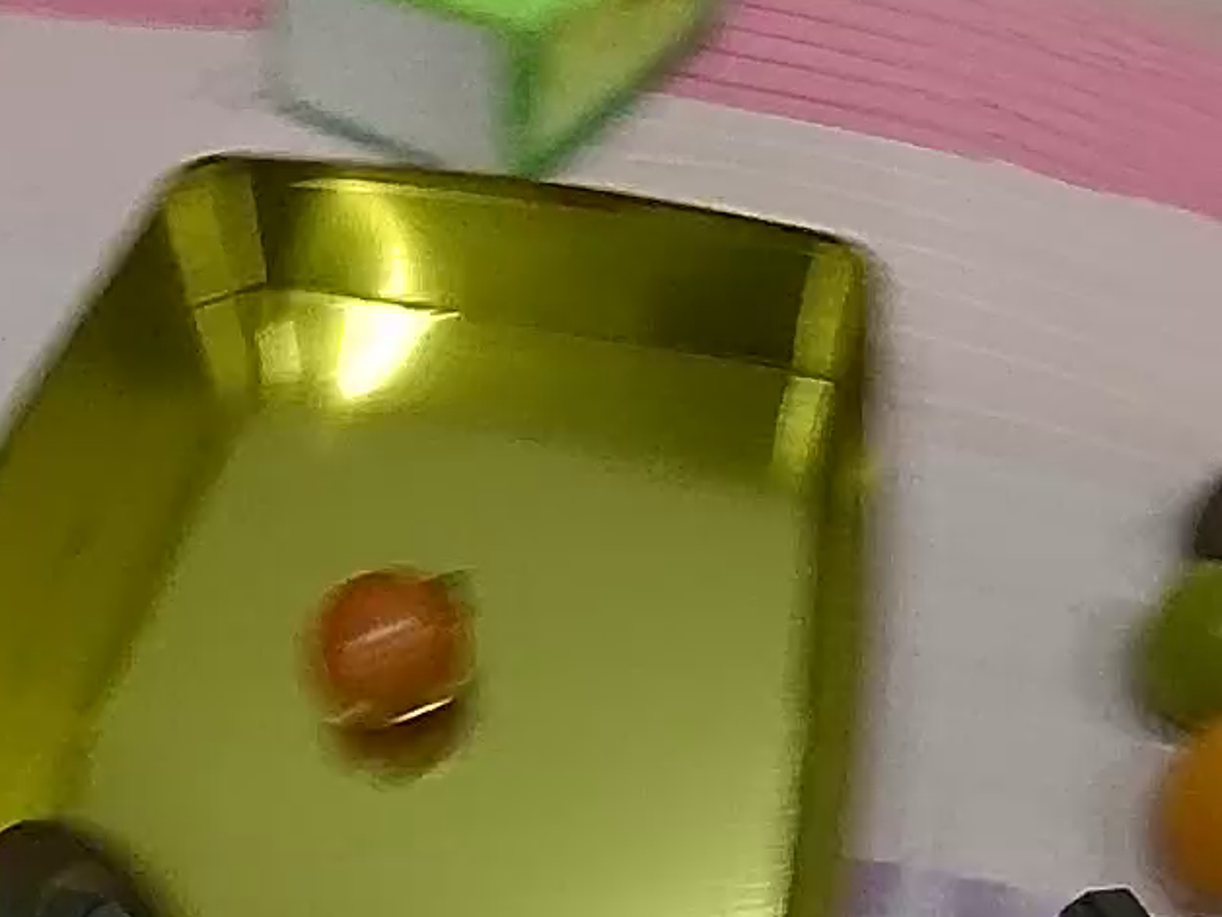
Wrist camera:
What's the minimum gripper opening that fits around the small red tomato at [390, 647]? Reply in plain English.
3.2 cm, roughly.
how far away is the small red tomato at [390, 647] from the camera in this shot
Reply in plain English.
Its depth is about 23.1 cm.
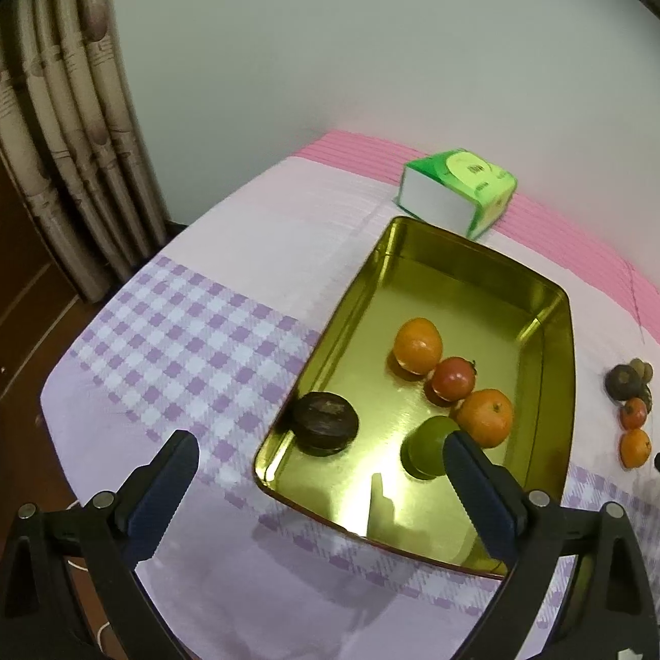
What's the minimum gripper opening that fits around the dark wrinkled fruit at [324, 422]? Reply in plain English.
4.0 cm, roughly.
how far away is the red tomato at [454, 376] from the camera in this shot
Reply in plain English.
Its depth is about 19.7 cm.
